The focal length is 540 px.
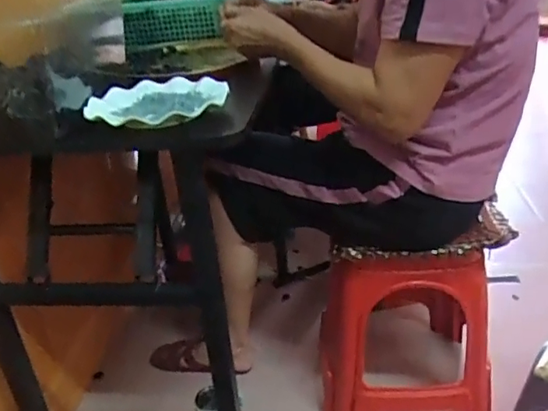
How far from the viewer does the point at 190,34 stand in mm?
1163

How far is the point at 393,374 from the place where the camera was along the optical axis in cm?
128.7

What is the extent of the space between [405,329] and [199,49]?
36.07 inches

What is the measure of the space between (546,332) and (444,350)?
0.880ft

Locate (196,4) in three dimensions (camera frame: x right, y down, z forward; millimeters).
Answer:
(-162, -420, 1125)

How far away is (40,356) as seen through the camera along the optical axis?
3.796 ft

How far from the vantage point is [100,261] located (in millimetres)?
800

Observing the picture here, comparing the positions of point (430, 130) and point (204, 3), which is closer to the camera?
point (430, 130)

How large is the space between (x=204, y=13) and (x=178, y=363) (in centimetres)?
81.6

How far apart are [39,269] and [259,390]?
0.677 metres

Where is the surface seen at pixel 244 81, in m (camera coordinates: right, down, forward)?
(-0.058, -0.246, 1.067)

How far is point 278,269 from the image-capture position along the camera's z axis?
5.372 feet

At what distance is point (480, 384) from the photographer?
103.8cm

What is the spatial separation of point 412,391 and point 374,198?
1.374 ft

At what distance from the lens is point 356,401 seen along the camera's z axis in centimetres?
108.5

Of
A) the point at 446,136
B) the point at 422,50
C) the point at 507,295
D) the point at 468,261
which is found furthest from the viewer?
the point at 507,295

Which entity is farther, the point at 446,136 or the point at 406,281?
the point at 406,281

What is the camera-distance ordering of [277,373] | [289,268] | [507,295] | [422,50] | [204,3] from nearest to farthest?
1. [422,50]
2. [204,3]
3. [277,373]
4. [507,295]
5. [289,268]

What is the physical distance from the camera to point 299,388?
132.7 cm

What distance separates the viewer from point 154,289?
0.806m

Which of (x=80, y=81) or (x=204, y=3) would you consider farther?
(x=204, y=3)

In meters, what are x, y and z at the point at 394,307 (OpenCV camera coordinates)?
(0.341, 0.288, 1.529)

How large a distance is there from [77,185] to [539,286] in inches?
52.23
